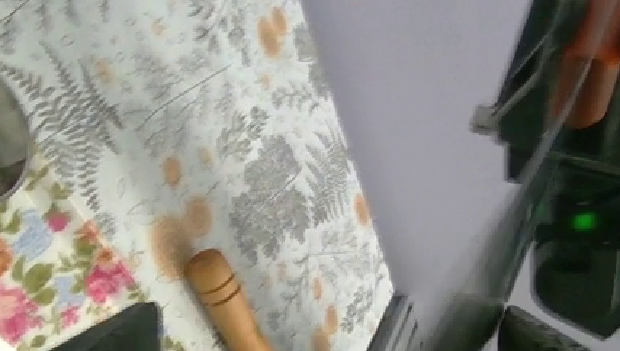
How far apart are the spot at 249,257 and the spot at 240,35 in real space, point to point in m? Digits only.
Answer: 0.207
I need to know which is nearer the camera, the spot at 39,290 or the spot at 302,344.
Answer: spot at 39,290
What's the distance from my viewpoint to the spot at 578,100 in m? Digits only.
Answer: 0.183
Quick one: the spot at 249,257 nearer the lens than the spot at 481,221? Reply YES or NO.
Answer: YES
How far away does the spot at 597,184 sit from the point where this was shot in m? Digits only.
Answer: 0.325
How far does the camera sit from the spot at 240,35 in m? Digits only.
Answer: 0.582
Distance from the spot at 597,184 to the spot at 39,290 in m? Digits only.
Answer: 0.294
